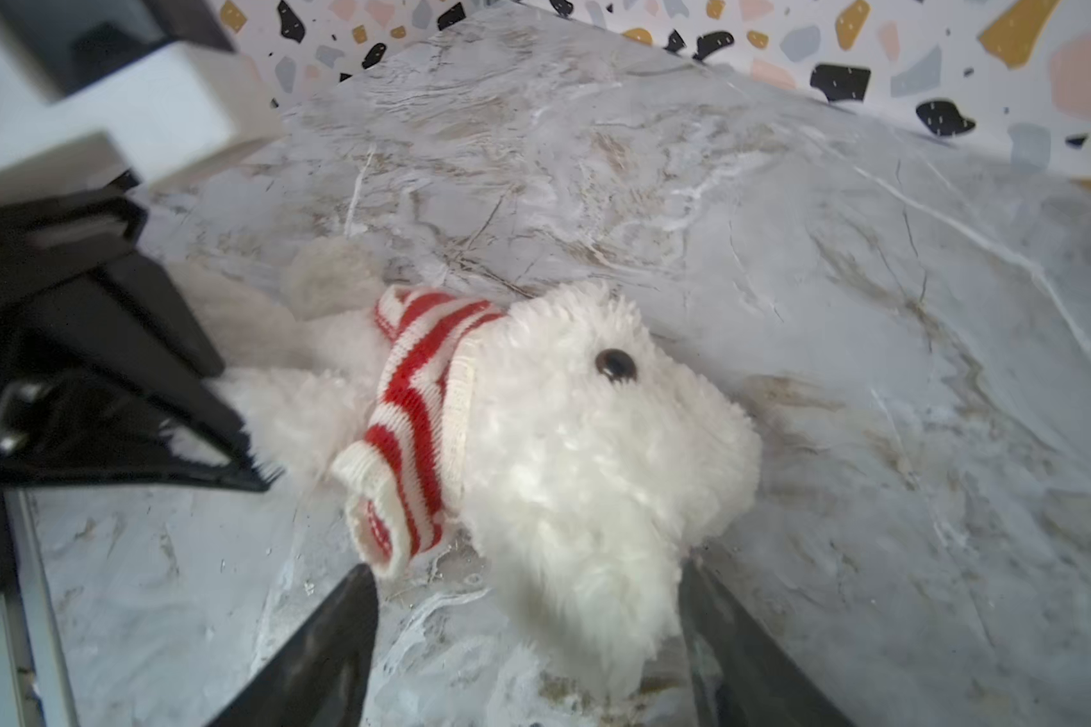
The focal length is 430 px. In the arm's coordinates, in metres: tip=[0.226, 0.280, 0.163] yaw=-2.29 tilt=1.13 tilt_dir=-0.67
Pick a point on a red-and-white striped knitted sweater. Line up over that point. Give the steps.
Red-and-white striped knitted sweater: at (390, 472)
Going straight down, the gripper lands at: (534, 608)
Offset right in the image ~ -0.048 m
Offset up in the image ~ 0.039 m
Image right, in the arm's axes = (cos(yaw), sin(yaw)) = (cos(-2.29), sin(-2.29)) = (-0.659, -0.752)
Image up, in the arm's axes = (-sin(yaw), cos(yaw)) = (0.752, -0.659)
Move = offset right * image right + offset up * image up = -0.048 * (-0.659, -0.752) + 0.039 * (0.752, -0.659) = (0.061, 0.010) m
Target = tip + move = (0.226, 0.280) + (0.061, 0.010) = (0.287, 0.290) m
Length of the move = sqrt(0.061**2 + 0.010**2) = 0.062 m
Lined up before moving (within 0.02 m)? 0.062 >= 0.02, so no
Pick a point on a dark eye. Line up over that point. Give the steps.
Dark eye: at (616, 365)
Going straight down, the gripper lands at: (534, 608)
Offset right in the image ~ 0.031 m
Offset up in the image ~ 0.065 m
Image right, in the arm's axes = (cos(yaw), sin(yaw)) = (cos(-2.29), sin(-2.29)) = (-0.659, -0.752)
Image up, in the arm's axes = (-sin(yaw), cos(yaw)) = (0.752, -0.659)
Move = offset right * image right + offset up * image up = 0.031 * (-0.659, -0.752) + 0.065 * (0.752, -0.659) = (0.028, -0.066) m
Target = tip + move = (0.226, 0.280) + (0.028, -0.066) = (0.254, 0.214) m
Length of the move = sqrt(0.028**2 + (-0.066)**2) = 0.072 m
Lined up before moving (within 0.02 m)? 0.072 >= 0.02, so no
